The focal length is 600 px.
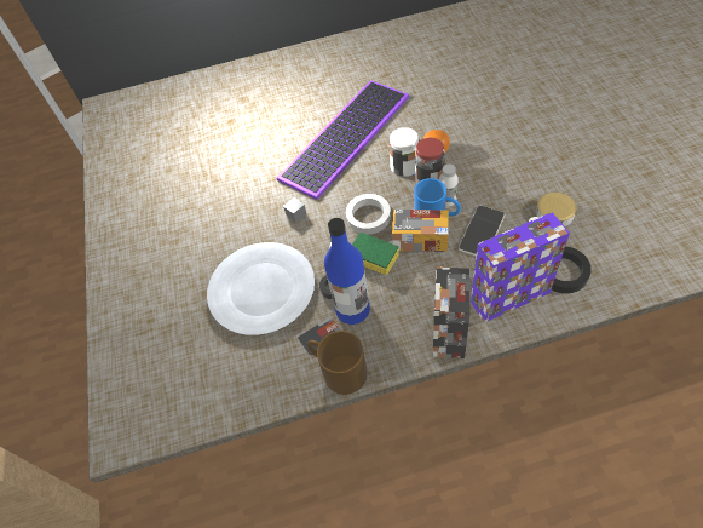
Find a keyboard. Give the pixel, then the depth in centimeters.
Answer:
(343, 139), 159.3 centimeters

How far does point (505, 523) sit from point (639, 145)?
107.7 centimetres

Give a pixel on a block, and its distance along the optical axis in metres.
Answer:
(294, 210), 1.447 metres

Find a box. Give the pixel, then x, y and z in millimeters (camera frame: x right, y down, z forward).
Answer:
(451, 311), at (180, 86, 1079)

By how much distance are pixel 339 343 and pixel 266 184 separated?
1.758 feet

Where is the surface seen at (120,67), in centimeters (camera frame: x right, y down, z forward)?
(-68.4, -58.2, 177.9)

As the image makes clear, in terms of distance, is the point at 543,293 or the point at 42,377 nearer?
the point at 543,293

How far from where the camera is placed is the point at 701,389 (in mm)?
1844

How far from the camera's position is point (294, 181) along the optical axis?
152.7 centimetres

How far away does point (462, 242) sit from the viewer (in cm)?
137.8

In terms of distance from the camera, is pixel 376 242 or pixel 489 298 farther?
pixel 376 242

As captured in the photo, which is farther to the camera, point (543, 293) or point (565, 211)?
point (565, 211)

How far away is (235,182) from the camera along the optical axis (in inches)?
61.76

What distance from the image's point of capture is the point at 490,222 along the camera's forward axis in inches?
55.25

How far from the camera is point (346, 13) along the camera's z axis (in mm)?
1841

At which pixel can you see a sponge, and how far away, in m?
(376,252), 1.357 m

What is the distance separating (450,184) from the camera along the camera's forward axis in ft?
4.562

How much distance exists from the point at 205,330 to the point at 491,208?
2.353ft

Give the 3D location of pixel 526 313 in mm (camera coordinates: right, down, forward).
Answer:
(370, 103, 1270)

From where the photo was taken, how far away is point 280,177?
154.3cm

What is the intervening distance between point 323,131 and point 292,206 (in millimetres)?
285
